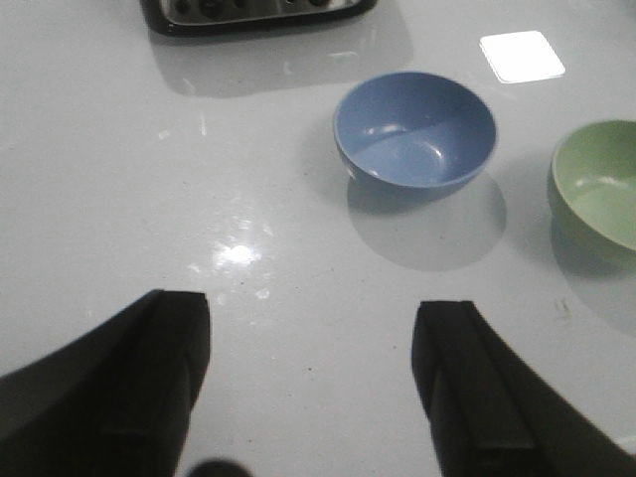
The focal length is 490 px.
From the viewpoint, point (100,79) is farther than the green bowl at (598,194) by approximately 0.101m.
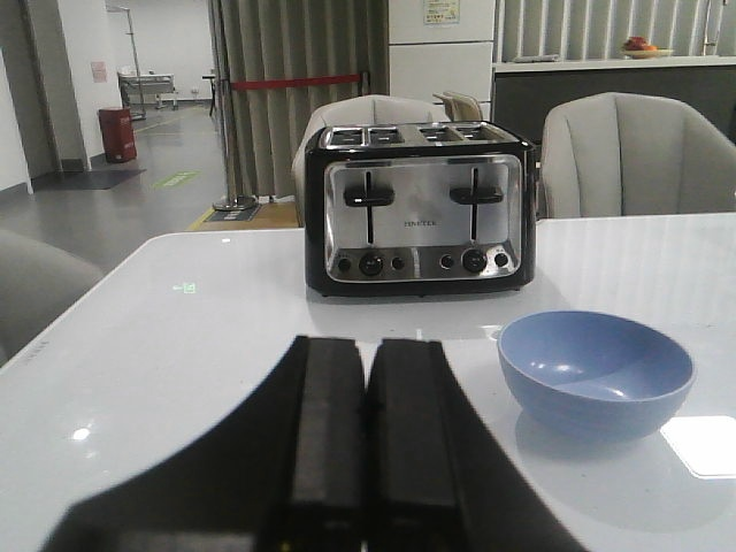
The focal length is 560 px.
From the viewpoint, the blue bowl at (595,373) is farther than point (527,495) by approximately 0.395m.
